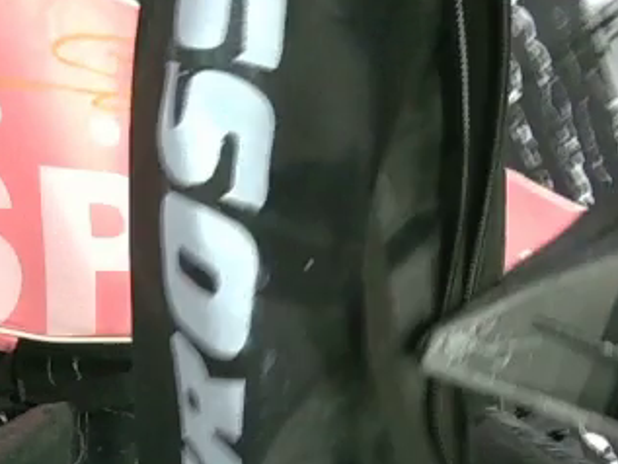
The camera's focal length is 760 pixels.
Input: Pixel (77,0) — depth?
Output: about 19.3 in
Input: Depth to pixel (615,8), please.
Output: about 35.7 in
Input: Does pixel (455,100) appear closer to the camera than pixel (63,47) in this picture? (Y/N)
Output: Y
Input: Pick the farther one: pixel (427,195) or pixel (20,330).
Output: pixel (20,330)
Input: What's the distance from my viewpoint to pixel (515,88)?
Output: about 29.4 in
